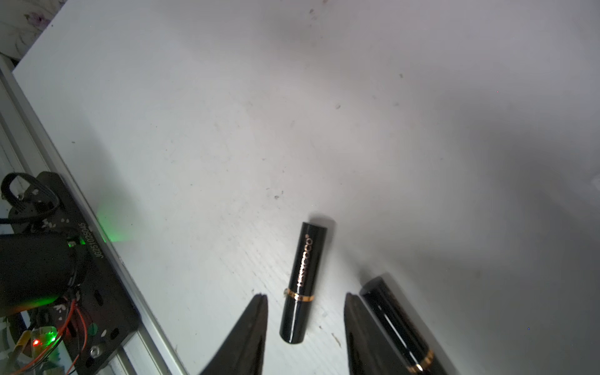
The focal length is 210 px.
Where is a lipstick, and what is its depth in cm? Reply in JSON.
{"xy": [301, 288], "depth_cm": 15.1}
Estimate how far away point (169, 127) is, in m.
0.217
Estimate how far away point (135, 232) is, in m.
0.210
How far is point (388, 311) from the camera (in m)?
0.137
